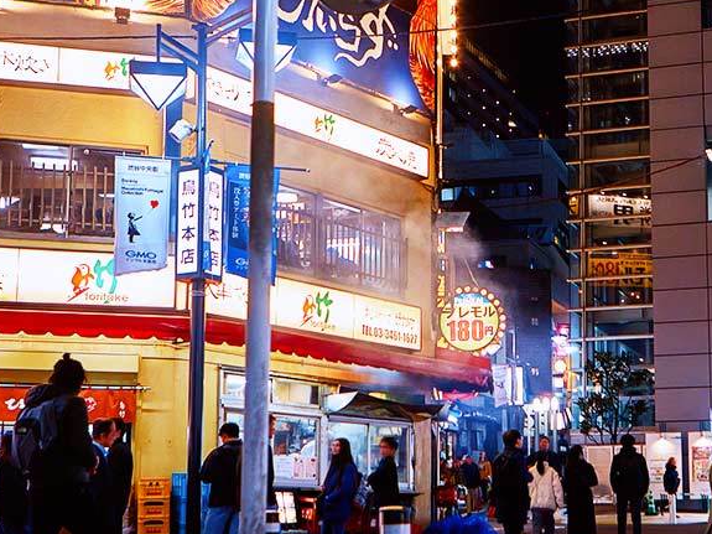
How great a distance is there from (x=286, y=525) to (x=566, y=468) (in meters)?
5.68

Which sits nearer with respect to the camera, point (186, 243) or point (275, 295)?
point (186, 243)

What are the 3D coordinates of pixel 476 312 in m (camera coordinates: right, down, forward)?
(2.25, 0.86, 28.46)

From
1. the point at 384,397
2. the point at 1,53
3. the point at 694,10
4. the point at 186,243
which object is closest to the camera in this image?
the point at 186,243

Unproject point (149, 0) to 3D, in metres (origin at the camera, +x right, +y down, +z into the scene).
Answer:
(-3.08, -3.99, 23.00)

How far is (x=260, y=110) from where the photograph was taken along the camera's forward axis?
18.5 ft

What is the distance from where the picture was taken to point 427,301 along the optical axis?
1136 inches

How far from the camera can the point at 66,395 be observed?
37.1 feet

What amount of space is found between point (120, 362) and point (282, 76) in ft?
19.2

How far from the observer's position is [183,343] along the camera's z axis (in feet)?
72.2

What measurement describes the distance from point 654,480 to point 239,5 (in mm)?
28682

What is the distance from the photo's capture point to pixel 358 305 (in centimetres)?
2624

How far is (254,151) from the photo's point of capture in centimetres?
563

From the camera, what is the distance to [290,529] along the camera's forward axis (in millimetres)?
21958

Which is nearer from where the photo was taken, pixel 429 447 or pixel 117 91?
pixel 117 91

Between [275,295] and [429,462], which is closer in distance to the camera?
[275,295]

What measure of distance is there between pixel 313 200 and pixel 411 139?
337cm

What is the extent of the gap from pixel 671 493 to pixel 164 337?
2456cm

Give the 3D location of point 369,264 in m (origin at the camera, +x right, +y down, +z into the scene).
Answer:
(0.25, -0.05, 27.34)

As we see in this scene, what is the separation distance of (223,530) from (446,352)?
13.3 metres

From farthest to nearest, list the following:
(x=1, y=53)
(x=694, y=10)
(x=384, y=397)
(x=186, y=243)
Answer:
(x=694, y=10) > (x=384, y=397) > (x=1, y=53) > (x=186, y=243)

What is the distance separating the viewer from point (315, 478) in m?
25.2

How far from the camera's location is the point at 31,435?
46.4ft
